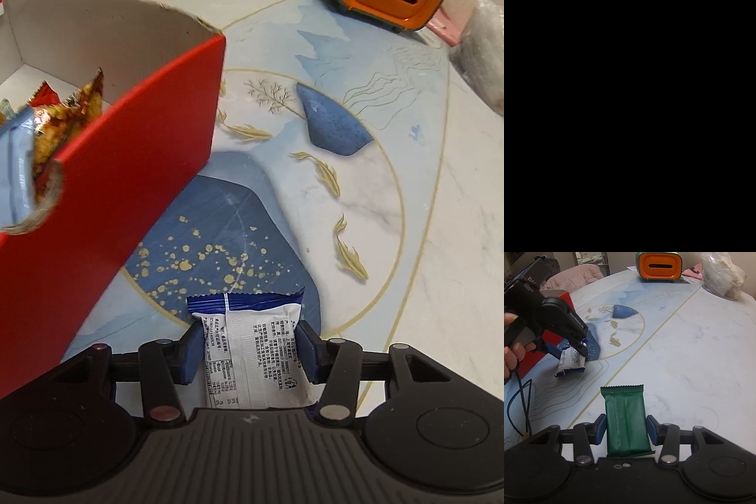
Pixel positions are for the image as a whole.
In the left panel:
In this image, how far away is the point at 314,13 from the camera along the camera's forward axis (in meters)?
0.316

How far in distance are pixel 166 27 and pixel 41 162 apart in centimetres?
10.0

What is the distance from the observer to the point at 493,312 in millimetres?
226

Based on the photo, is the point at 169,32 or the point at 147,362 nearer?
the point at 147,362

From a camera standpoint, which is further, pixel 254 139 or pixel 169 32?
pixel 254 139

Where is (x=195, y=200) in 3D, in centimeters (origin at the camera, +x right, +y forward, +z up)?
(-3.9, 19.6, 3.6)

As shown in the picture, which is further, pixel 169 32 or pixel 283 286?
pixel 283 286

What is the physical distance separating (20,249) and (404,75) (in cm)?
44.9

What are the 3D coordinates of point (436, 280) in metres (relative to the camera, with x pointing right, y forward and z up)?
(0.164, 0.219, -0.025)

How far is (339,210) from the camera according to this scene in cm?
21.7

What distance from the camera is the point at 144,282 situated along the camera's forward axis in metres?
0.174

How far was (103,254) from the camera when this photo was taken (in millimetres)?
138

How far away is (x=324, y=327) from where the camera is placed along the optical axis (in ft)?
0.619

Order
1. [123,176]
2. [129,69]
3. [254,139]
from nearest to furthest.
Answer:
[123,176], [129,69], [254,139]

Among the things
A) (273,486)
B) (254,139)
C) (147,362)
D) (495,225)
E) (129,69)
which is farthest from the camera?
(495,225)

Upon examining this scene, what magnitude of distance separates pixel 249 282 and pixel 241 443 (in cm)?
13.8

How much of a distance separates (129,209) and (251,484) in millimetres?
134

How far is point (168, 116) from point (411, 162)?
0.801ft

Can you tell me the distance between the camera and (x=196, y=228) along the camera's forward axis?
0.191m

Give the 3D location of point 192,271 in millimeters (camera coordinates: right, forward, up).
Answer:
(-38, 182, -12)

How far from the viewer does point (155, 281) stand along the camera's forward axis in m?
0.176

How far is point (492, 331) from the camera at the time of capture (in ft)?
0.722

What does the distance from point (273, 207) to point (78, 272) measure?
13.7 cm
